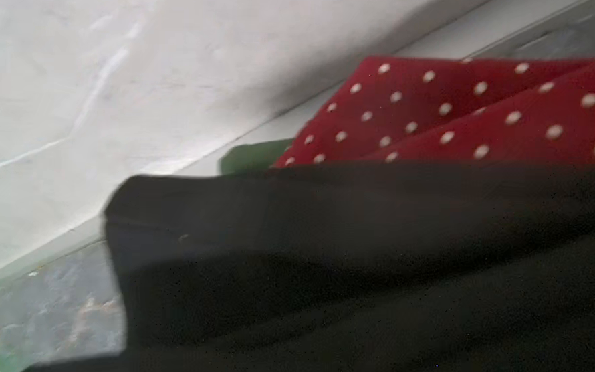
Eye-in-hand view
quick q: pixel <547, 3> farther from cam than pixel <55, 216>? No.
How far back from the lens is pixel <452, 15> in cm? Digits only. 20.7
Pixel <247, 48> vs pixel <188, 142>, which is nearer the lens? pixel <247, 48>
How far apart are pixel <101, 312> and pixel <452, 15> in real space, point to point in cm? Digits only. 26.9
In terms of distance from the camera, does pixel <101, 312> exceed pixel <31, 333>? No.
